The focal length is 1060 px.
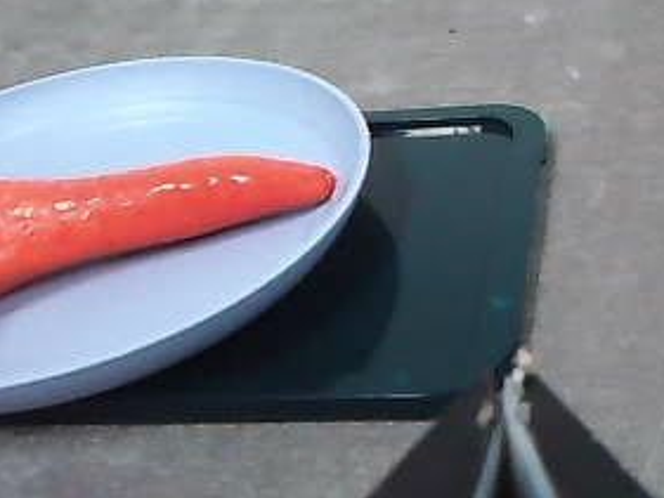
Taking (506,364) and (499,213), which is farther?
(499,213)

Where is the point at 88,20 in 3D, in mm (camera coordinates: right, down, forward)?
(-127, -122, 590)

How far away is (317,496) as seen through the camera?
28.3 cm

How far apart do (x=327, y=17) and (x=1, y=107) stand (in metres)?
0.168

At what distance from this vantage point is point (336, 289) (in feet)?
1.136

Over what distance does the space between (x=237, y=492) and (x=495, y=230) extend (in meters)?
0.121

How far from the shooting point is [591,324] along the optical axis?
313 millimetres

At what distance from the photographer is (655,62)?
0.438 m

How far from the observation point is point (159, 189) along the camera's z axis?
0.359 metres

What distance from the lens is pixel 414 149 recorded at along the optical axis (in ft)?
1.341

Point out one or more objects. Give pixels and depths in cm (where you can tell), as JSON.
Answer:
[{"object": "plate", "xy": [64, 343]}, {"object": "dark board", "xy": [443, 272], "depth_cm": 34.1}]

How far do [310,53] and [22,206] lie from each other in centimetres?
19.3

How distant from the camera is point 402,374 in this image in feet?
0.999

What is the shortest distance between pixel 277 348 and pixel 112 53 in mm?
271

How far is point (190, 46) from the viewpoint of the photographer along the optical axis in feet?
1.772

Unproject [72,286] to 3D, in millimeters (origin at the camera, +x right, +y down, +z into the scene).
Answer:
(-83, 12, 366)

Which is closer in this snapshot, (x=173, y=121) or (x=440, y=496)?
(x=440, y=496)

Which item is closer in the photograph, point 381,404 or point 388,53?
point 381,404
